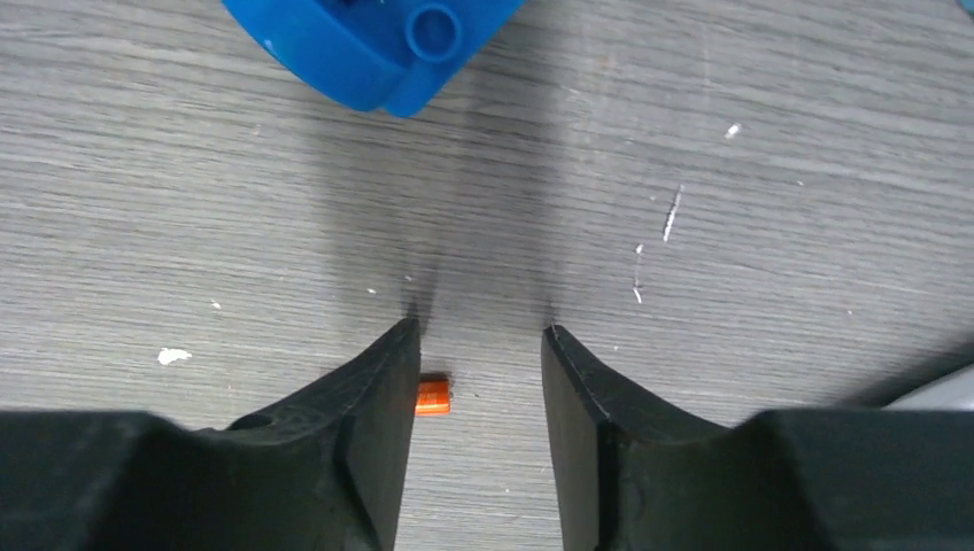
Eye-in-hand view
From the viewpoint of this photo, the orange-red battery is 162 millimeters away.
The arm's lateral step to align the jaws with the orange-red battery is 15 millimeters left.
